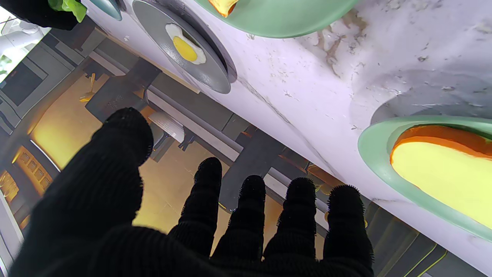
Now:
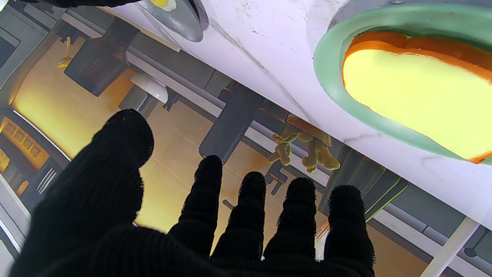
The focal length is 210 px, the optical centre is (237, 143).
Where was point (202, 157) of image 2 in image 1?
hidden
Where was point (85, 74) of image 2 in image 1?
[105, 109]
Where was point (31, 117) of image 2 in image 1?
[47, 148]
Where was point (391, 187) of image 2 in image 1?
[427, 254]
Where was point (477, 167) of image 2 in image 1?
out of view
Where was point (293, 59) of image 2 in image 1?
[326, 123]
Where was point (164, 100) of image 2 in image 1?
[180, 140]
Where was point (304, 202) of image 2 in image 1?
on the gripper
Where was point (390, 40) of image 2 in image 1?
[465, 141]
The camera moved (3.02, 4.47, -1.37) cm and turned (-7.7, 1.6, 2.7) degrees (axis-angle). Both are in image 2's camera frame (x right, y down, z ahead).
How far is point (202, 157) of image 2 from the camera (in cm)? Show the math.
Same point in image 1: hidden, so can't triangulate
Depth ≈ 58.0 cm
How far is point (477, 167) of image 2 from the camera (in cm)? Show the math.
Same point in image 1: out of view, so can't triangulate
Depth ≈ 23.1 cm
